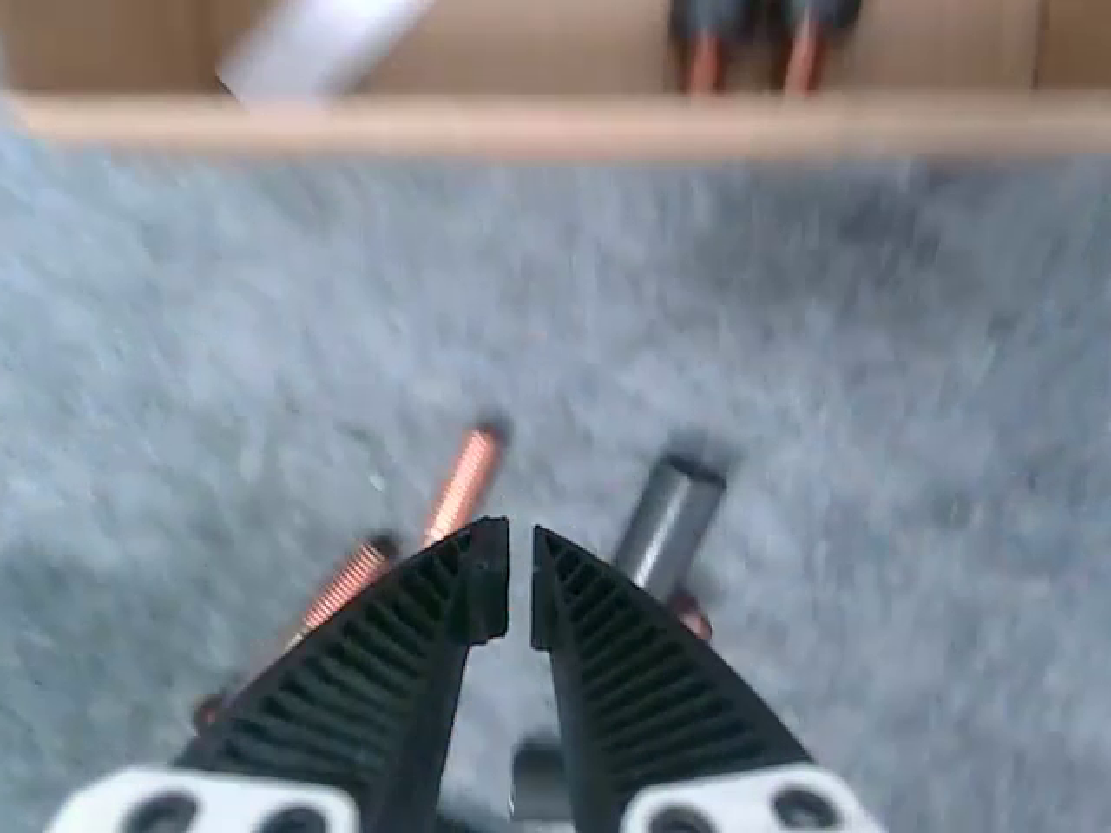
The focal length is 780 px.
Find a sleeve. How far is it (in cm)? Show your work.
Position in the image: (667, 519)
Edge pixels: (635, 508), (703, 538)
Span in pixels = √((703 − 635)² + (538 − 508)²) = 74 px
Physical span ≈ 1.8 cm
Depth = focal length × physical span ÷ span in pixels = 780 × 1.8 ÷ 74 = 19.0 cm
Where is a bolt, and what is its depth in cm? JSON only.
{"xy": [457, 490], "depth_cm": 18.9}
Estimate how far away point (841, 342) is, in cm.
18.7
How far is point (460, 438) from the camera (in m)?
0.194
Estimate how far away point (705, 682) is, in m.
0.094
